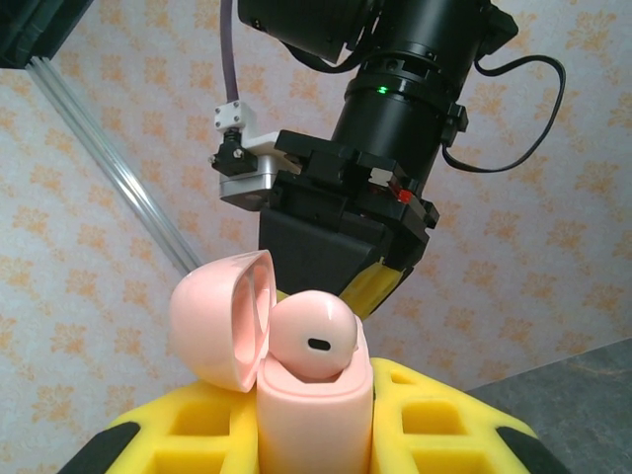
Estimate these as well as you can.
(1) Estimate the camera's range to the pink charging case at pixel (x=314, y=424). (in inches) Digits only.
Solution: 2.3
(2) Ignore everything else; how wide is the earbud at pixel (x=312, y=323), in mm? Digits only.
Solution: 15
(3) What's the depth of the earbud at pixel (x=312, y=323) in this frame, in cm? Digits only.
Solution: 6.4
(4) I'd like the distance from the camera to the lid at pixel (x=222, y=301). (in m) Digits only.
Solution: 0.062
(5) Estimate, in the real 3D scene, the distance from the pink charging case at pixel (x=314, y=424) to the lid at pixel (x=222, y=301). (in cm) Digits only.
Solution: 2.3
